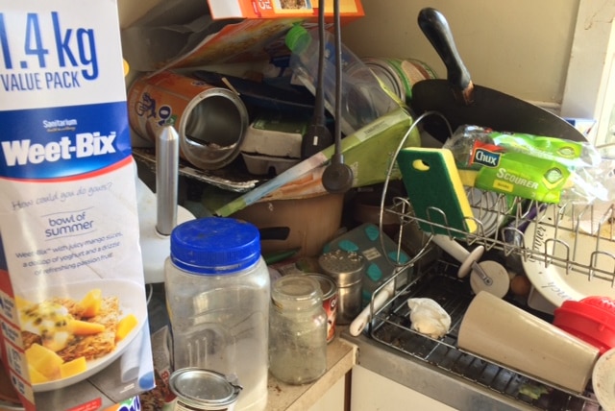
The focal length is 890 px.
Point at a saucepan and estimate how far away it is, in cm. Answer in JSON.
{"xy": [474, 96], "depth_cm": 137.1}
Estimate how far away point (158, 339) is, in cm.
117.8
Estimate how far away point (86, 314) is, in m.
0.95
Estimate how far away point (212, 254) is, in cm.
109.4
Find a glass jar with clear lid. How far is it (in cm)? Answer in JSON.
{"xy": [297, 330], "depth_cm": 123.5}
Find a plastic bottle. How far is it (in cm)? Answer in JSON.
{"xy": [353, 79], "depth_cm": 146.6}
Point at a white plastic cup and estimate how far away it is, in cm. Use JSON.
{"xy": [526, 343], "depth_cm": 120.0}
